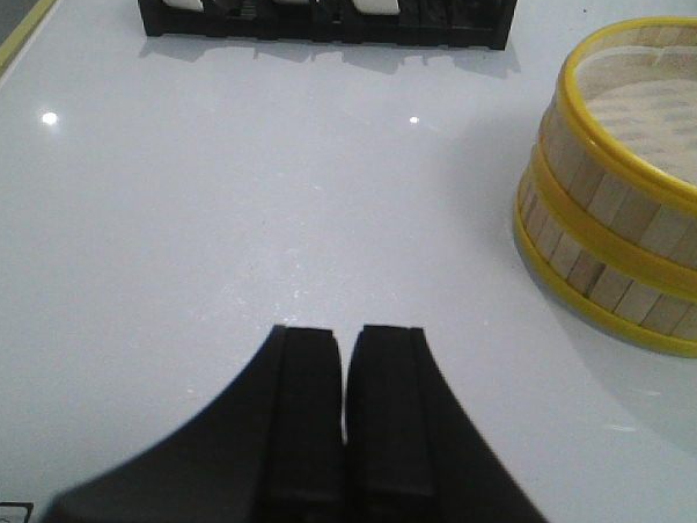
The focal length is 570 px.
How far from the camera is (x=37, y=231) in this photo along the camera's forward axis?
439mm

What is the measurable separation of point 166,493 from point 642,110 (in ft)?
1.430

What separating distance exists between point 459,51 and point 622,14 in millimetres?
233

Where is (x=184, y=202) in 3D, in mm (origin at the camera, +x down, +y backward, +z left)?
(-48, -464, 134)

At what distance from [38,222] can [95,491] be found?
0.438 m

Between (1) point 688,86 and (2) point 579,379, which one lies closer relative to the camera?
(2) point 579,379

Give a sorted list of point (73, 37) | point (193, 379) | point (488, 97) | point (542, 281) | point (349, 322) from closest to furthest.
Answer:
point (193, 379)
point (349, 322)
point (542, 281)
point (488, 97)
point (73, 37)

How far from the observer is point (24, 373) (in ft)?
1.188

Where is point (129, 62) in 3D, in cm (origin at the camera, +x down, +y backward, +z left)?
(-21.1, -59.6, 23.2)

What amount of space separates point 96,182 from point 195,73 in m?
0.177

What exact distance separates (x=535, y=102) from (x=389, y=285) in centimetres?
28.5

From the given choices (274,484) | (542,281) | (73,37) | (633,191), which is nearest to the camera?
(274,484)

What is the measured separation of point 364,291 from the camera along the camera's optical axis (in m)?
0.412

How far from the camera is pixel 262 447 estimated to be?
0.254ft

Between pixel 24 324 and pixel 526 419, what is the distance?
332mm

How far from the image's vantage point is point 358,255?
17.08 inches

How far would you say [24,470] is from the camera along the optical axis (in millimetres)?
325

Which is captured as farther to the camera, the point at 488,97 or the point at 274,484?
the point at 488,97

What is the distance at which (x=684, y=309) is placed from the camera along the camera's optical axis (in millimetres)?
356

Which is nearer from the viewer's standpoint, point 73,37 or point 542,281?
point 542,281

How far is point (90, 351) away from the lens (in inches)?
14.72

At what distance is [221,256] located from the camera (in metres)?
0.428

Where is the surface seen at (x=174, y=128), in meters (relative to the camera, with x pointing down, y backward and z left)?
(-0.124, -0.526, 0.162)
